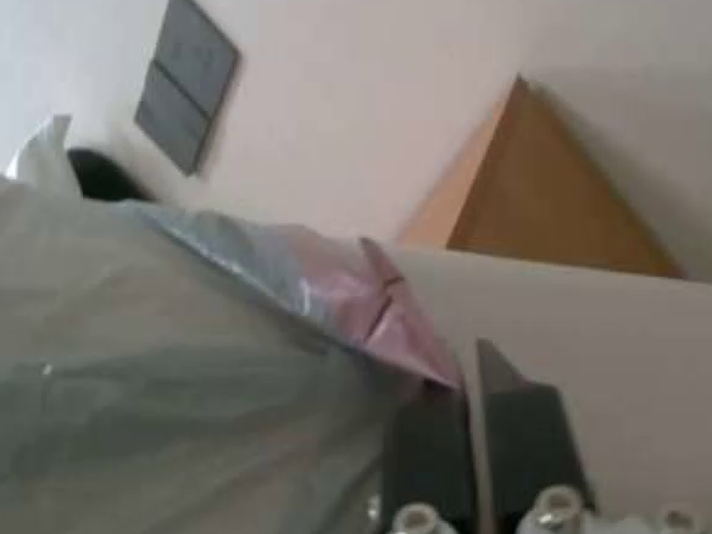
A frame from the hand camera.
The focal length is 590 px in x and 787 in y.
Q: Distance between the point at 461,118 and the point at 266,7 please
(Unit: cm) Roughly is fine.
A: ~23 cm
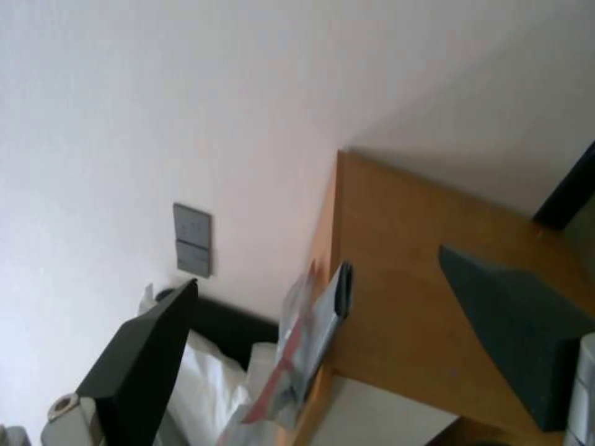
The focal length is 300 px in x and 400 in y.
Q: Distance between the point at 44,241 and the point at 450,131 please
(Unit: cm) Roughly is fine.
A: ~106 cm
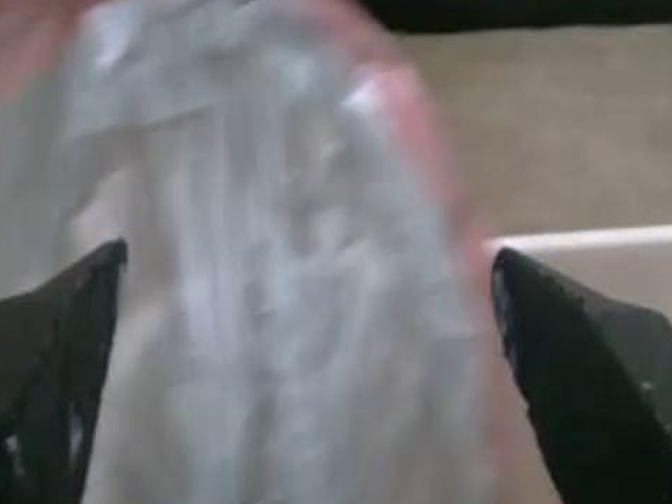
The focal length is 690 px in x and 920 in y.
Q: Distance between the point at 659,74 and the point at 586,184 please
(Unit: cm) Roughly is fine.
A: ~22 cm
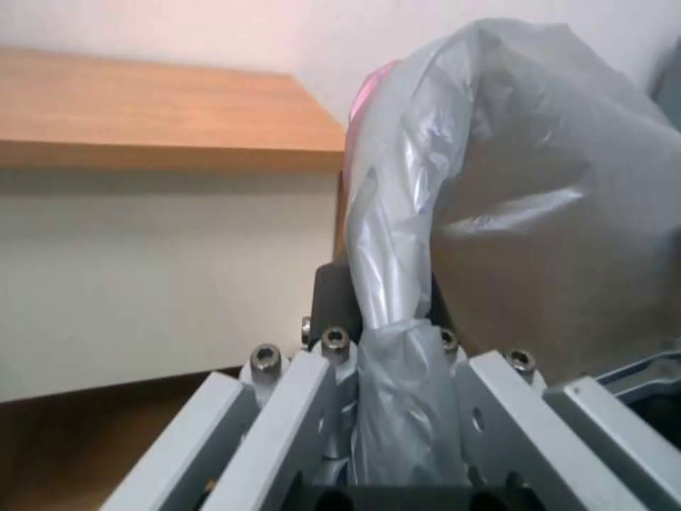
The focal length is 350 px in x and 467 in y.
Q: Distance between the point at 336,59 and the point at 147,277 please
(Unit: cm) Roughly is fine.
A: ~42 cm
